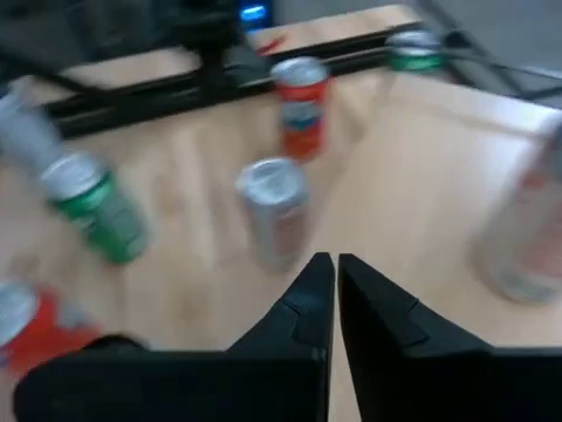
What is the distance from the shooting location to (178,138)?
0.564 meters

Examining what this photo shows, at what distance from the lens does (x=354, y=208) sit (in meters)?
0.292

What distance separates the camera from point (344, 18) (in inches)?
28.93

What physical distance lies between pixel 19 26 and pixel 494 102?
2.763 meters

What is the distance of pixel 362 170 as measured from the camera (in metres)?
0.313

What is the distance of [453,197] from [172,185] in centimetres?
35.4

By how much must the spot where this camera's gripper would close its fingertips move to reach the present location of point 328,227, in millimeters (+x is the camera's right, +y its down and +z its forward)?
(17, -5, 174)

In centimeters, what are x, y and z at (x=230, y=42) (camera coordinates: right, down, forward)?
(-7.1, -23.8, 54.1)

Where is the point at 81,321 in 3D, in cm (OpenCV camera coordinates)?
(-17.3, 9.6, 34.2)

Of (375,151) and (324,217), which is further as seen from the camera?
(375,151)

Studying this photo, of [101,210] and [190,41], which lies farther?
[190,41]

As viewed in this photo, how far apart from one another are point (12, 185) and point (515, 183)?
1.930ft

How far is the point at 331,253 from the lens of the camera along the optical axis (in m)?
0.270

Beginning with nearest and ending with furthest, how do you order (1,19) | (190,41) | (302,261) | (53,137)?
(302,261), (53,137), (190,41), (1,19)

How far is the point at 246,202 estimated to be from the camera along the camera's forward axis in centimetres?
34.3

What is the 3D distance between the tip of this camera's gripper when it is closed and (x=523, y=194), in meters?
0.144

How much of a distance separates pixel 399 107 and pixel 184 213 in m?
0.284

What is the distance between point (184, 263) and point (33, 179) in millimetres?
206

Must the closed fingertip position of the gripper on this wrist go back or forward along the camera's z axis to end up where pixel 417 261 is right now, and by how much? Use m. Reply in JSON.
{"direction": "forward", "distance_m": 0.153}

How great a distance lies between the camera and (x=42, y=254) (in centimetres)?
46.2

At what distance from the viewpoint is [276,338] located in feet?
0.204

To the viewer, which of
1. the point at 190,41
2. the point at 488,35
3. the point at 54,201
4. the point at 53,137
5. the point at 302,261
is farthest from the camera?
the point at 488,35

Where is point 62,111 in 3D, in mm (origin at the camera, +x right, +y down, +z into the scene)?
(-326, -149, 590)

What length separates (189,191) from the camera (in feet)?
1.651

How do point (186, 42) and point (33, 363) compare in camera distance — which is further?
point (186, 42)

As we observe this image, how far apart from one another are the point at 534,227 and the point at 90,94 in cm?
55.0

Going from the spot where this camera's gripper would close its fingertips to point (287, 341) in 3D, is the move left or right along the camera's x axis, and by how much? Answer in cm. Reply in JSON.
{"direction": "left", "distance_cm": 1.7}
